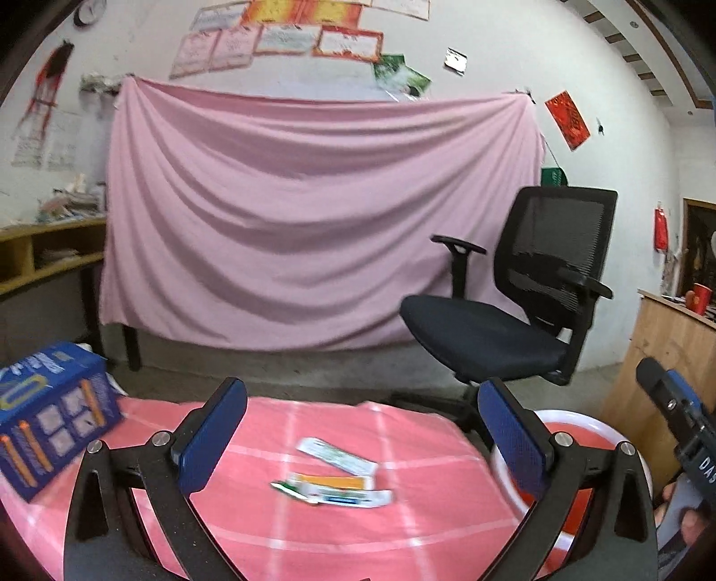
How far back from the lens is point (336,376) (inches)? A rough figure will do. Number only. 46
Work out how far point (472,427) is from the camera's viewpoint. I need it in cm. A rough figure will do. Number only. 79
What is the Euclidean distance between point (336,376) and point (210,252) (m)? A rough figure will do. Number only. 0.72
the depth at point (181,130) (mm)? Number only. 715
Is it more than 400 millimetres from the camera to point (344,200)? yep
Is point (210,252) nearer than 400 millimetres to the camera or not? nope
